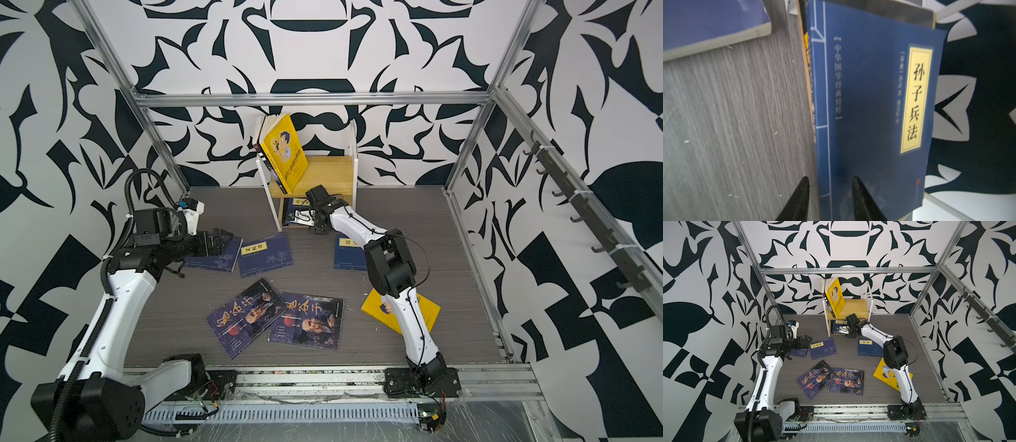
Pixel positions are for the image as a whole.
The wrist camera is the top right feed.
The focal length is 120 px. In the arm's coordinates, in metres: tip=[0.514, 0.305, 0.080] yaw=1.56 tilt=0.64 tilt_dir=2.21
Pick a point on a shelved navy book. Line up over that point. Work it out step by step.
Shelved navy book: at (872, 114)
Where the gripper would land: (830, 182)
Error right in the image: about 0.039 m
Error up in the image: about 0.046 m
Image right, in the arm's axes = (cos(yaw), sin(yaw)) = (cos(1.56), sin(1.56)) = (0.011, 1.000)
Image up, in the arm's axes = (-sin(yaw), cos(yaw)) = (-1.000, 0.011)
Move = error right * image right + error up * image up = 0.039 * (0.011, 1.000) + 0.046 * (-1.000, 0.011) = (-0.046, 0.040) m
Goal = tip + move = (0.514, 0.305) + (-0.046, 0.040) = (0.468, 0.345) m
Length of the move = sqrt((-0.046)^2 + 0.040^2) = 0.061 m
Already lined up (within 0.02 m)? 0.061 >= 0.02, so no
